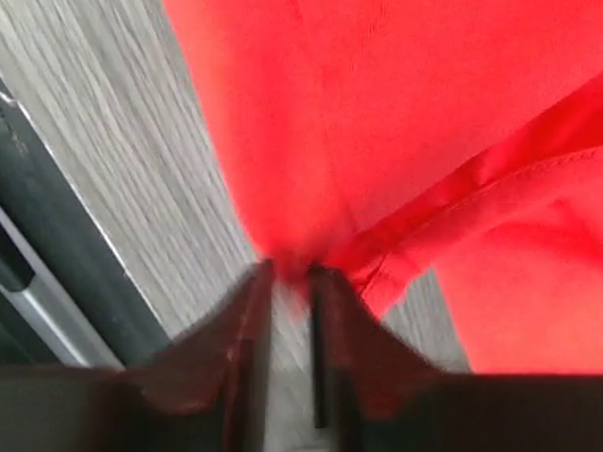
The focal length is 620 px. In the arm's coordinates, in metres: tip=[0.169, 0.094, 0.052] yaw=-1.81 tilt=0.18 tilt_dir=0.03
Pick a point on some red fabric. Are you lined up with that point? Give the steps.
Red fabric: pixel (502, 56)
Going straight down, the gripper lands at: (295, 263)
Error right in the picture: about 0.046 m
Error up in the picture: about 0.045 m
Picture right, in the arm's axes = (cos(yaw), sin(yaw)) = (cos(-1.81), sin(-1.81)) = (-0.237, -0.972)
Picture up, in the arm's axes = (-sin(yaw), cos(yaw)) = (0.972, -0.237)
Move = error right * picture right + error up * picture up = 0.046 * (-0.237, -0.972) + 0.045 * (0.972, -0.237) = (0.033, -0.055) m
Target = tip + move = (0.169, 0.094) + (0.033, -0.055) = (0.202, 0.039) m
Length of the move = sqrt(0.033^2 + (-0.055)^2) = 0.064 m
Lined up (within 0.02 m)? 0.064 >= 0.02, so no
